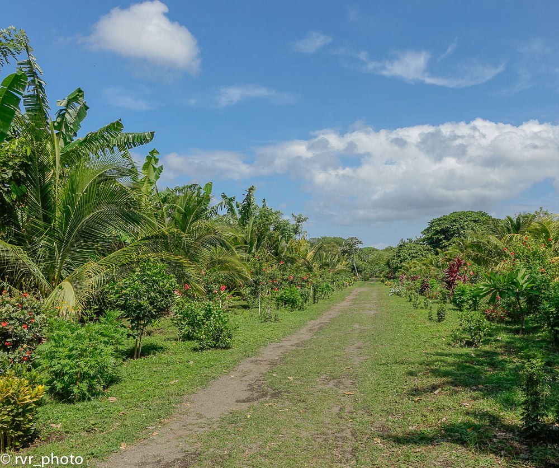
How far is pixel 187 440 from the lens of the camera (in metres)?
4.88

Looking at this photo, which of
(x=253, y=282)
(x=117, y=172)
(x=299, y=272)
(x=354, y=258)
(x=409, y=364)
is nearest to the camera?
(x=409, y=364)

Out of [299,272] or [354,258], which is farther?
[354,258]

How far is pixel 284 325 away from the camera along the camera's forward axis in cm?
1427

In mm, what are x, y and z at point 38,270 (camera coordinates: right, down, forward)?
(-5152, 782, 8398)

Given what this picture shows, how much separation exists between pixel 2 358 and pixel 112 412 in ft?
5.65

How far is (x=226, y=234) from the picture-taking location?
696 inches

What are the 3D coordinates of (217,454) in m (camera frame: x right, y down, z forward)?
(-0.70, 2.49, 4.45)

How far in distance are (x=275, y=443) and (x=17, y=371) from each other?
3.61 metres

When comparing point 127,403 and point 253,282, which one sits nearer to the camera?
point 127,403

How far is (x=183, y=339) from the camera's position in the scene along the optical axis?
1119 cm

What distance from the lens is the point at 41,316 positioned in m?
6.81

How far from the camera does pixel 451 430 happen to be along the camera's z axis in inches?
186

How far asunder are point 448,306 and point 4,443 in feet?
59.7

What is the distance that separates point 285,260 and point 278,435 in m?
20.3

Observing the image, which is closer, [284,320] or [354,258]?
[284,320]

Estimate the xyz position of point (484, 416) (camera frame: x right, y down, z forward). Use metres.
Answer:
(2.58, 2.30, 4.96)

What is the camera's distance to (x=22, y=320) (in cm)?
652

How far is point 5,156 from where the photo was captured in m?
8.52

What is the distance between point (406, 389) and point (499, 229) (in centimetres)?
1762

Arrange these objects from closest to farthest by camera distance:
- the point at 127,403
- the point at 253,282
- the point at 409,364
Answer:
1. the point at 127,403
2. the point at 409,364
3. the point at 253,282

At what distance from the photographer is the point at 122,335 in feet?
24.3

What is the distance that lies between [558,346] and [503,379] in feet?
9.01
